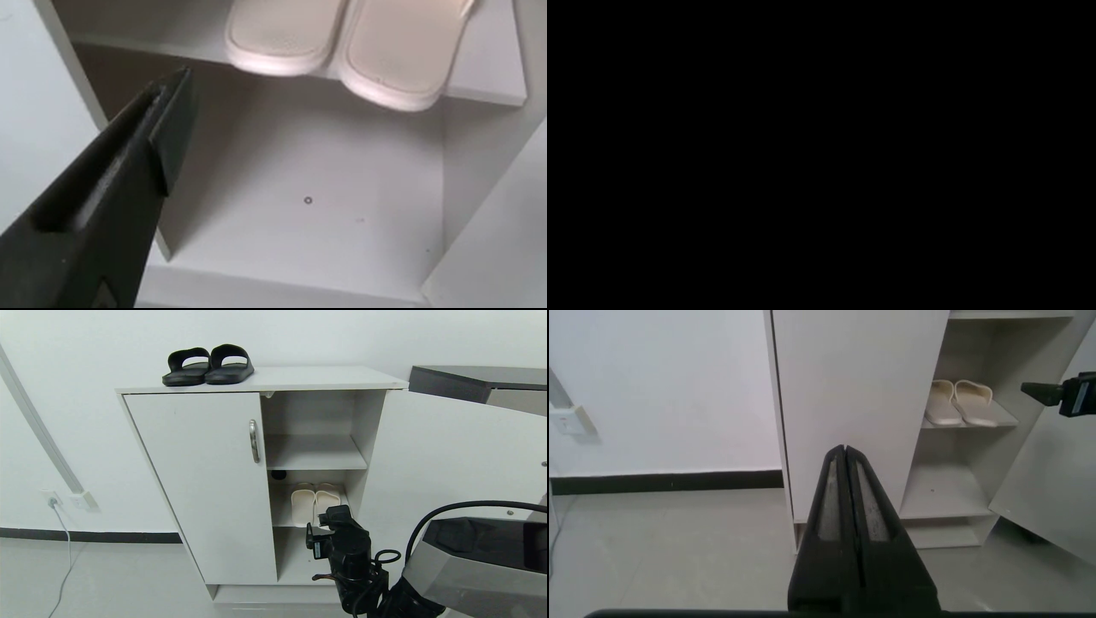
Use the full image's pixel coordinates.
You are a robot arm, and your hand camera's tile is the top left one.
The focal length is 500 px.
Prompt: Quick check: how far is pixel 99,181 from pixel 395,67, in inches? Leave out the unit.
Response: 9.8

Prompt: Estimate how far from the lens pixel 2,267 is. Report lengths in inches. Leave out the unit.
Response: 2.9

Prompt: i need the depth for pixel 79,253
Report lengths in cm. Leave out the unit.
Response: 7.6

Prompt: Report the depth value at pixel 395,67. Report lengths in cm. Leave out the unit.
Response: 30.4

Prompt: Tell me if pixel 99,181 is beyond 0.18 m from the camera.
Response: no

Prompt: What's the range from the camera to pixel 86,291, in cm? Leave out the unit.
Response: 7.8

